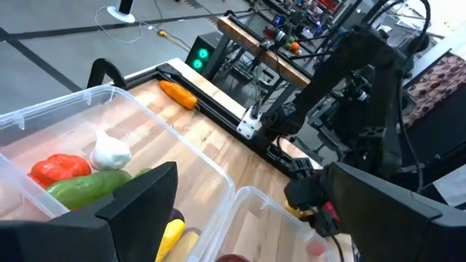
1. With fingertips that can travel 200mm in a straight line, would the gripper fail to reach the white garlic? Reply YES or NO.
YES
2. Out of reach or not: with a 680mm straight-line reach from the fingertips, is the red pepper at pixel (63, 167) out of reach? Reply YES or NO.
NO
